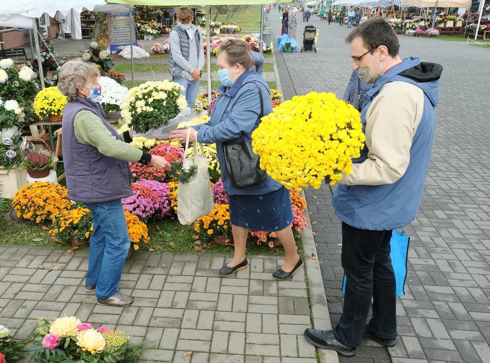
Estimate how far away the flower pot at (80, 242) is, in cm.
427.7
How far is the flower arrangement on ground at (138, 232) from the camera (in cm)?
420.7
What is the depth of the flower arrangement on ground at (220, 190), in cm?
501.2
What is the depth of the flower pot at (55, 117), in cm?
551.6
